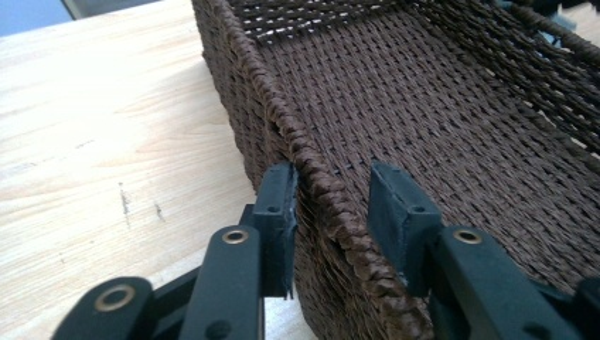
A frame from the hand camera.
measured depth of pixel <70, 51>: 32 centimetres
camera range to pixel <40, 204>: 21 centimetres
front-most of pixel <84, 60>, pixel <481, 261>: pixel <481, 261>
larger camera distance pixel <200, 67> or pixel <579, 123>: pixel <200, 67>
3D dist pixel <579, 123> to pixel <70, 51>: 47 centimetres
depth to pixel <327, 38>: 32 centimetres
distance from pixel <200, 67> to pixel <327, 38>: 13 centimetres
